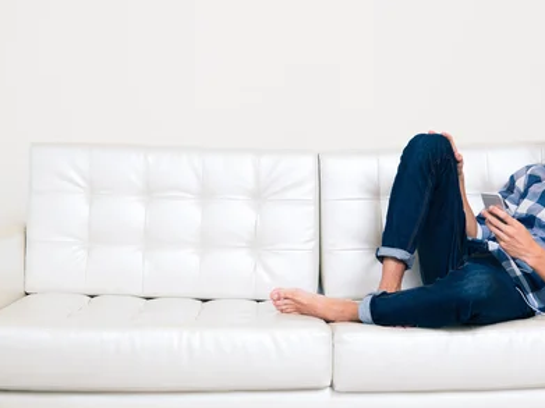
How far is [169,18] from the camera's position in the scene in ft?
11.5

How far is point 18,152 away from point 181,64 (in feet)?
2.29

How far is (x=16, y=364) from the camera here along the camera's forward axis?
2.37m

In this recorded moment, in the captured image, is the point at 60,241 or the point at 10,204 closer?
the point at 60,241

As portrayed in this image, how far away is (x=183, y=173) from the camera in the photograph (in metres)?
3.01

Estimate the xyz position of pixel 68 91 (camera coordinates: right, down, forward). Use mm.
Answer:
(-764, -424, 3515)

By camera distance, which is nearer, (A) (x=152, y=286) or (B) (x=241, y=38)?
(A) (x=152, y=286)

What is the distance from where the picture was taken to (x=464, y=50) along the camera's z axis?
3.54 metres

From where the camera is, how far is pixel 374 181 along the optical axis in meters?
2.99

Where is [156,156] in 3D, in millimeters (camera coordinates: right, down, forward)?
(-376, -154, 3024)

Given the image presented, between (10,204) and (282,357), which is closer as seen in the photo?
(282,357)

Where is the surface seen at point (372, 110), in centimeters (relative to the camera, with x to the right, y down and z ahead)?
(39, -36, 356)

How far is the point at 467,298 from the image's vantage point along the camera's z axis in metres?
2.37

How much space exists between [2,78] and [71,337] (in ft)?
4.83

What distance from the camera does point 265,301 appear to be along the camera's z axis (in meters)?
2.93

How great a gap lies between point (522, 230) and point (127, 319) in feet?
3.69

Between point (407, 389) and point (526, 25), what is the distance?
177 cm

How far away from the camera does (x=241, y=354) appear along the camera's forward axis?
2.37 metres

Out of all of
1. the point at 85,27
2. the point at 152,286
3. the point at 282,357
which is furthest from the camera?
the point at 85,27

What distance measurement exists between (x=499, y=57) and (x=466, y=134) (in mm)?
323

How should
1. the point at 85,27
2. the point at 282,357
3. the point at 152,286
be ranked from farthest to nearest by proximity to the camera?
the point at 85,27 → the point at 152,286 → the point at 282,357

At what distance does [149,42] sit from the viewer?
3.52 meters

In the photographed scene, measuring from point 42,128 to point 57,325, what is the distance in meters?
1.28
